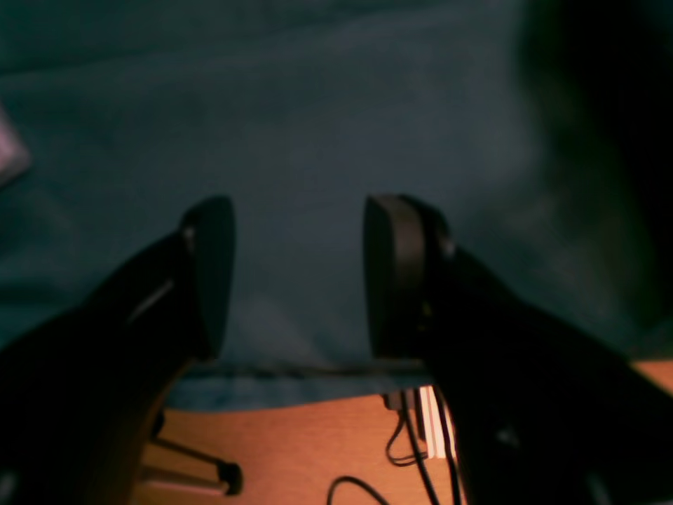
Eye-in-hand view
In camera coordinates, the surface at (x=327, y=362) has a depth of 18.4 centimeters.
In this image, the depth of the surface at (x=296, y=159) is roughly 18.0 centimeters.
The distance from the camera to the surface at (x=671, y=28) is 15.5 centimeters.
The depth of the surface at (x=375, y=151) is 17.5 centimeters.
